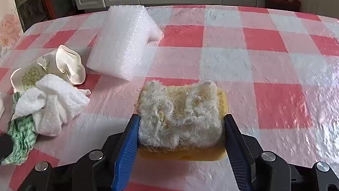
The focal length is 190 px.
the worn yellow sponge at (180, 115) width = 5 centimetres
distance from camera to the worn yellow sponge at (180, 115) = 11 centimetres
